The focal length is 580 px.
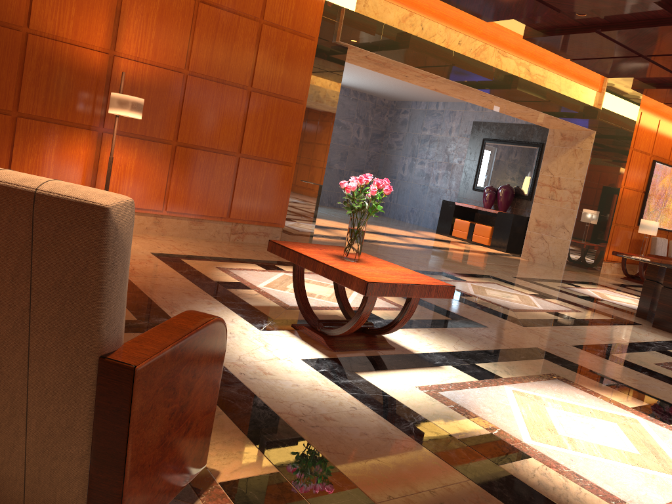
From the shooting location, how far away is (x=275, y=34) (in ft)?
23.0

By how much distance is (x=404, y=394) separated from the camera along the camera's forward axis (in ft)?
10.3

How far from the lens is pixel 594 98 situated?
11039 millimetres

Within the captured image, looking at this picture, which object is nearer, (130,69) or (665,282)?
(130,69)

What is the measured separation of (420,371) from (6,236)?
2680mm

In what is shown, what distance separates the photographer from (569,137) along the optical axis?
11547 millimetres

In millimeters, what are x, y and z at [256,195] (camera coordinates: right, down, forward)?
(-989, -419, 7276)

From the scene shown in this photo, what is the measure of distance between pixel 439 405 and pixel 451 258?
695cm

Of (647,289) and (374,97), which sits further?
(374,97)

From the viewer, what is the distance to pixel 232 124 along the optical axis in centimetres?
691

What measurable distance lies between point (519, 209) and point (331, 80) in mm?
7536

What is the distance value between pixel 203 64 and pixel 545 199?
793 cm

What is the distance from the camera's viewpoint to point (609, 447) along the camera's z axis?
293 centimetres

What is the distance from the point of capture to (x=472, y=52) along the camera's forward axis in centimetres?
899

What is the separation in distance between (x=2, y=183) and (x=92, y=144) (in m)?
5.05

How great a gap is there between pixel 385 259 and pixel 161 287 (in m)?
4.31

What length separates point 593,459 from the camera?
9.03 ft

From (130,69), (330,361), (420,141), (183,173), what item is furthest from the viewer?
(420,141)

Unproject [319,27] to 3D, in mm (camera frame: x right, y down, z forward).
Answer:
(-211, -2547, 7349)

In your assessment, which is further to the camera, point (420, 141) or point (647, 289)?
point (420, 141)

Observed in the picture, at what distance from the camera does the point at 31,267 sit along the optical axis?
1.40 metres

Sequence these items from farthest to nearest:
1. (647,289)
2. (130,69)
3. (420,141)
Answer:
(420,141)
(647,289)
(130,69)

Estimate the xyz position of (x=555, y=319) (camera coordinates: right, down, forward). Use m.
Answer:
(2.29, 0.95, 6.08)
